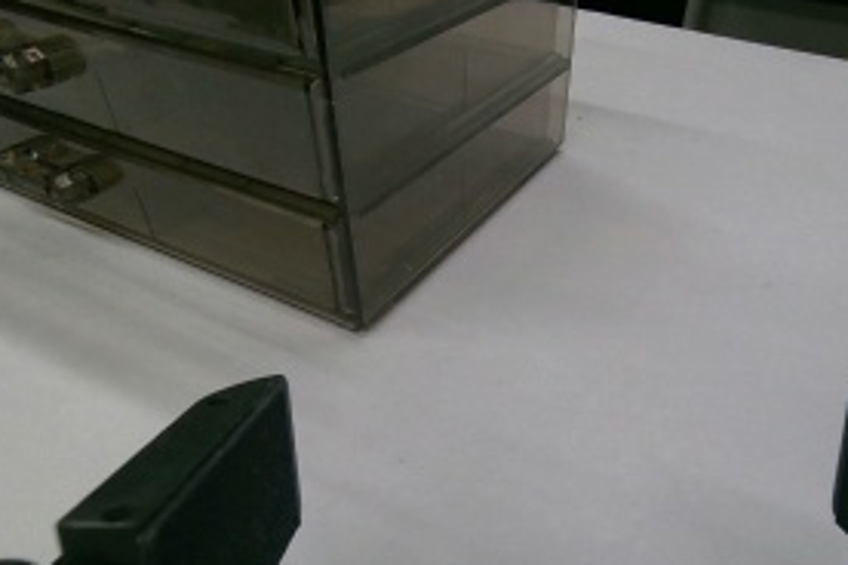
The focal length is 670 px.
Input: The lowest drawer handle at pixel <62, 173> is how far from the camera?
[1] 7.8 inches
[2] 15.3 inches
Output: 1
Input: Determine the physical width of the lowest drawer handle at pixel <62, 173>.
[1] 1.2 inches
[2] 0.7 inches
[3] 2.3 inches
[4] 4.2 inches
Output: 2
